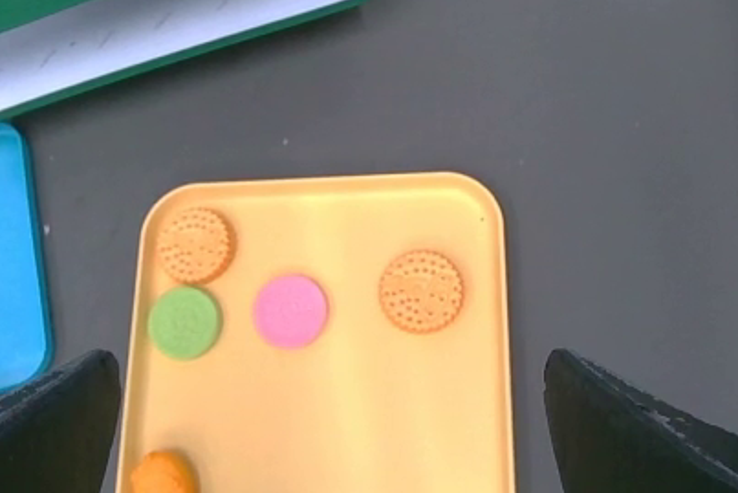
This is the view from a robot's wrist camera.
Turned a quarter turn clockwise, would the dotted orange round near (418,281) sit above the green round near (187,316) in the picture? No.
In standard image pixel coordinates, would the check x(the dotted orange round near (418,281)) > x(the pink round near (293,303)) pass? Yes.
